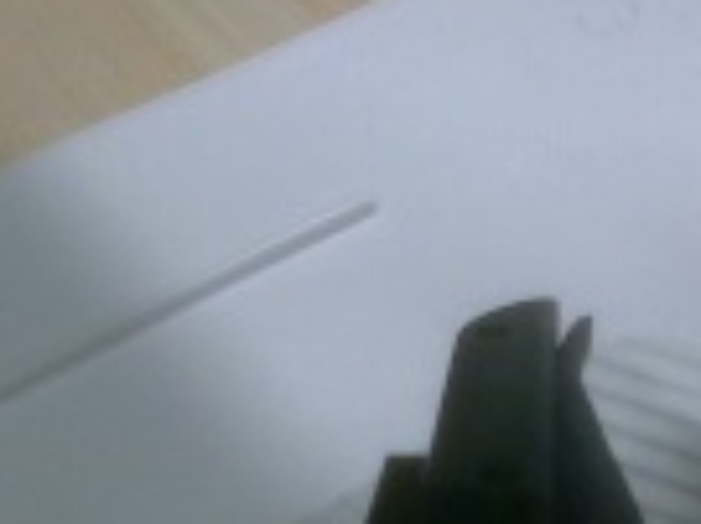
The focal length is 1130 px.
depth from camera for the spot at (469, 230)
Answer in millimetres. Approx. 145 mm.
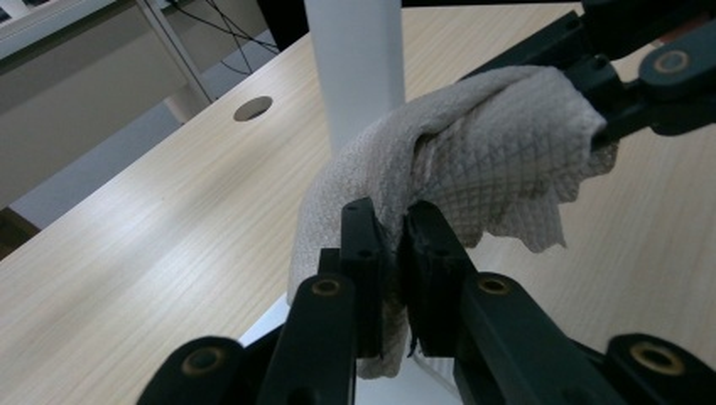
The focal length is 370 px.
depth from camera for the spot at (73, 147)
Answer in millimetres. Approx. 1330 mm.
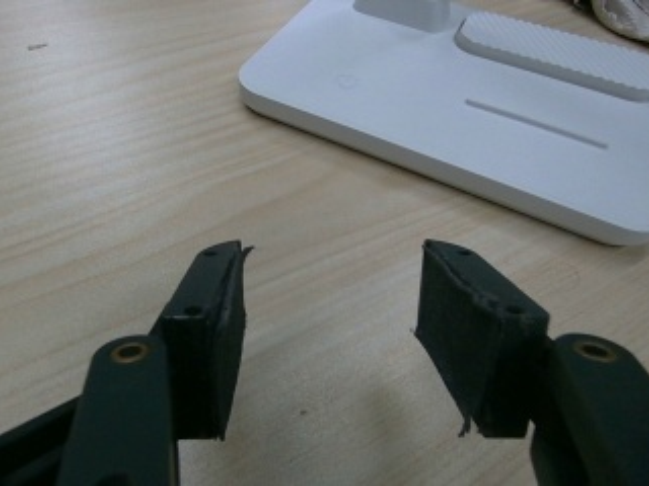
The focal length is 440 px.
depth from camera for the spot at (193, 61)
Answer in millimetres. Approx. 206 mm.
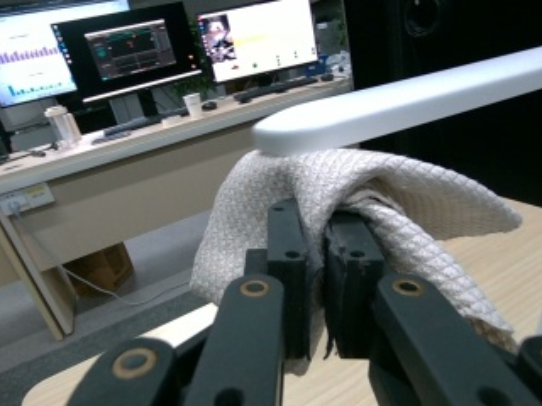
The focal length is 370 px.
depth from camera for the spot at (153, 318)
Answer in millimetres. Approx. 1658 mm.
